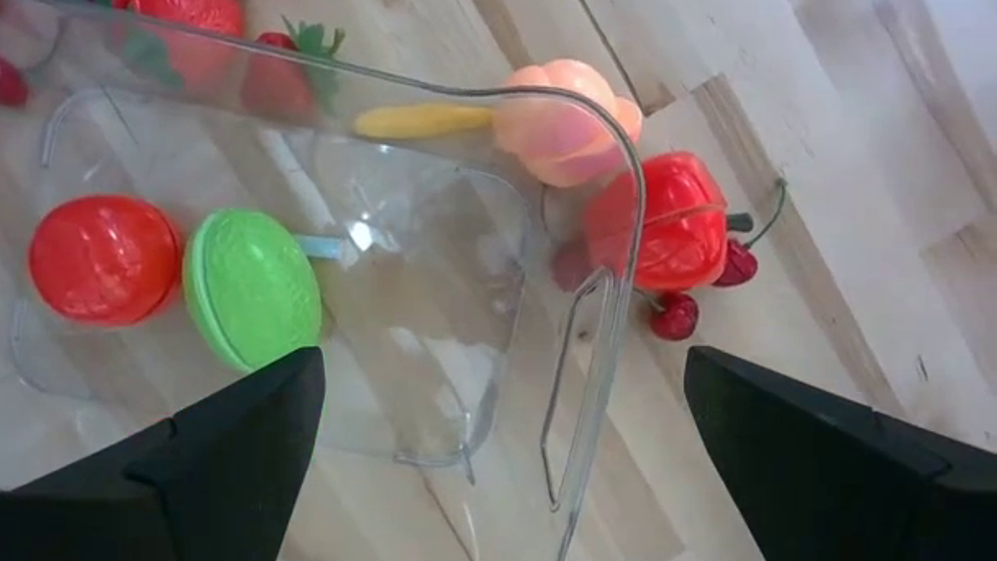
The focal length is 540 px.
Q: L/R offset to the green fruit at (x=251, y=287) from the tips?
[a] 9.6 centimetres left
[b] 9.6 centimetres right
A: a
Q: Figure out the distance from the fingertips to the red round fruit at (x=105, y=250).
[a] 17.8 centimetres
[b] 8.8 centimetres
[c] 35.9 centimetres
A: a
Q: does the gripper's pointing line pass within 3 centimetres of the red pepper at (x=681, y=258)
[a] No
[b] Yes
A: a
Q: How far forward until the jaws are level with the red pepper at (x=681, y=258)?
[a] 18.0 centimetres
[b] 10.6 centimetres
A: b
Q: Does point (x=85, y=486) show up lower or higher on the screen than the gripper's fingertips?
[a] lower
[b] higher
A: a
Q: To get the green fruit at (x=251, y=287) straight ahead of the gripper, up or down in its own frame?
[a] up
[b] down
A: b
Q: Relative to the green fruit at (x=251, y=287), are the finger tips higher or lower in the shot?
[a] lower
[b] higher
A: a
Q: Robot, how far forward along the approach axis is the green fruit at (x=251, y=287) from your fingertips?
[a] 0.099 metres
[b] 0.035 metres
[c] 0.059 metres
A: a
